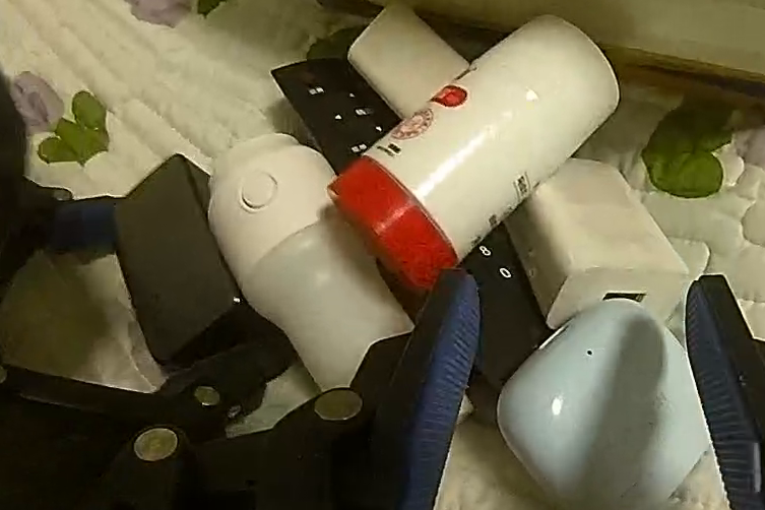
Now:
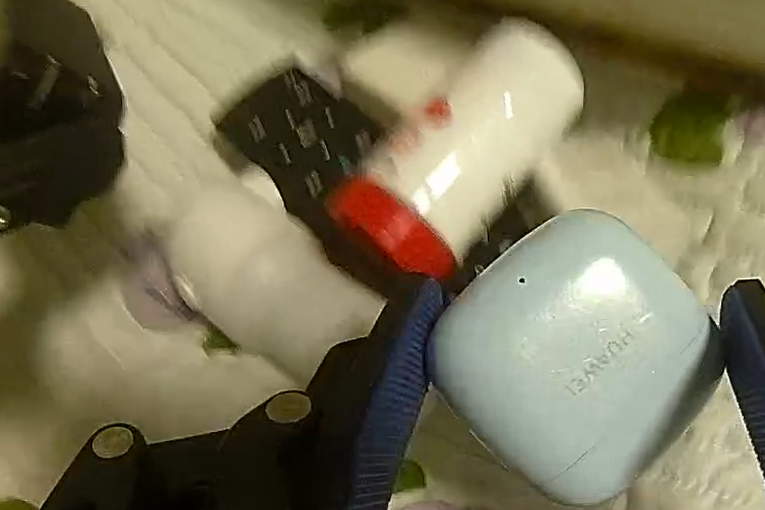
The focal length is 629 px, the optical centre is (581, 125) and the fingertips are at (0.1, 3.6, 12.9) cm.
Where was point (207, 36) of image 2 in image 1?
[199, 92]
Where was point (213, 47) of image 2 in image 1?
[205, 103]
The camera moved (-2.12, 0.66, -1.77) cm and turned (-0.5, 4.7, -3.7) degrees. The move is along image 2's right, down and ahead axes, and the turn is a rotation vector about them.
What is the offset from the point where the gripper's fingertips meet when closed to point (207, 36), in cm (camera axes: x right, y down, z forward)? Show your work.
Same point in image 1: (199, 92)
Lens distortion: too large to triangulate
Depth by eye: about 23.3 cm
Right of the camera: about -16.0 cm
Down from the camera: about -3.9 cm
Offset = (right, down, depth) - fingertips = (-16.0, -3.9, 23.3) - (0.1, 3.6, 12.9) = (-16.1, -7.5, 10.4) cm
Is that point where the fingertips would close? no
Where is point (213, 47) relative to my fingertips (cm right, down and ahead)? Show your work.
Same point in image 1: (205, 103)
Lens distortion: too large to triangulate
Depth by eye: about 23.1 cm
Right of the camera: about -15.5 cm
Down from the camera: about -3.3 cm
Offset = (right, down, depth) - fingertips = (-15.5, -3.3, 23.1) - (0.1, 3.6, 12.9) = (-15.6, -6.9, 10.2) cm
Is that point where the fingertips would close? no
